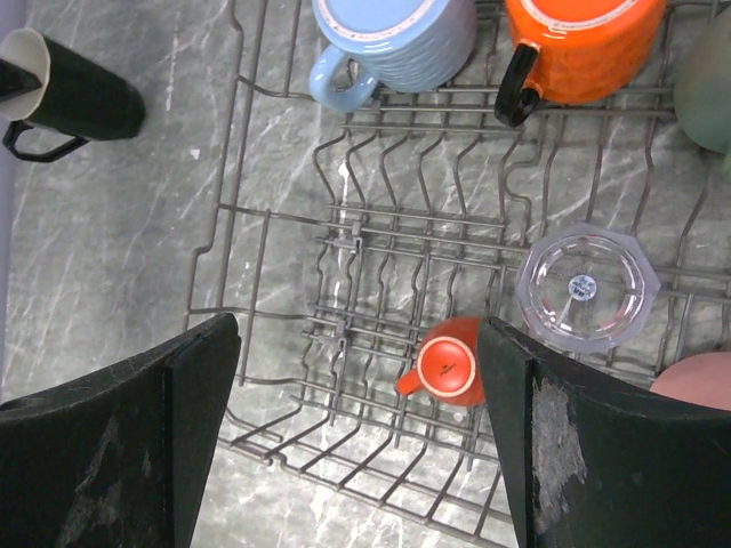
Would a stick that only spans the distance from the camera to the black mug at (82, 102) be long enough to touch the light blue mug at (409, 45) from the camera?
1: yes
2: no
1
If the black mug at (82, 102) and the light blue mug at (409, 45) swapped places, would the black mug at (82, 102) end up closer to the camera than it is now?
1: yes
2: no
1
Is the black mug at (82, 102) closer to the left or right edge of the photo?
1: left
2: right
1
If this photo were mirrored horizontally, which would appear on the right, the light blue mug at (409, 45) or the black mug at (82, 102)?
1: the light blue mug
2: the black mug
2
